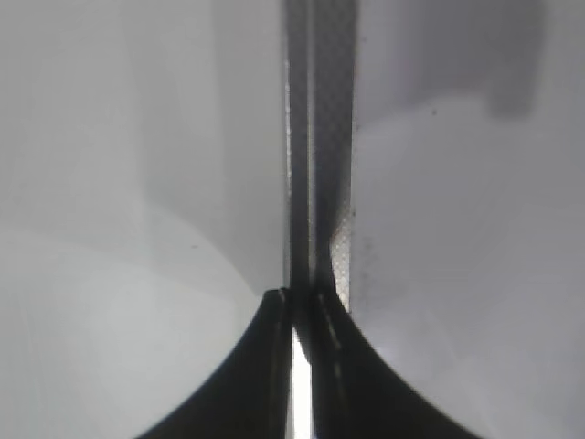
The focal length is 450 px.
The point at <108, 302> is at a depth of 125 millimeters.
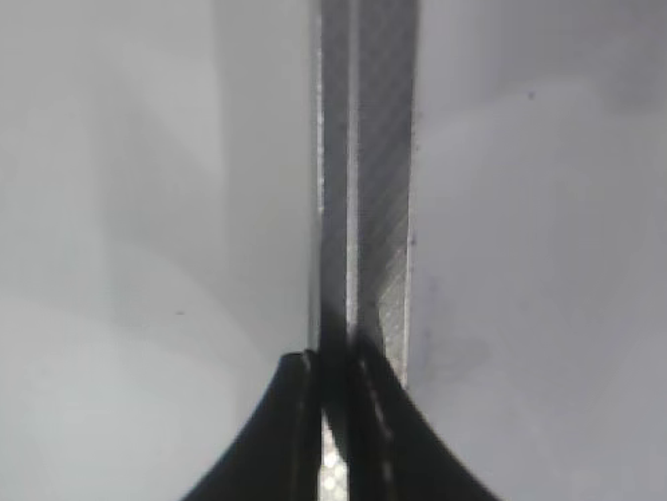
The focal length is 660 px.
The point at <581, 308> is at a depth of 128 millimeters.
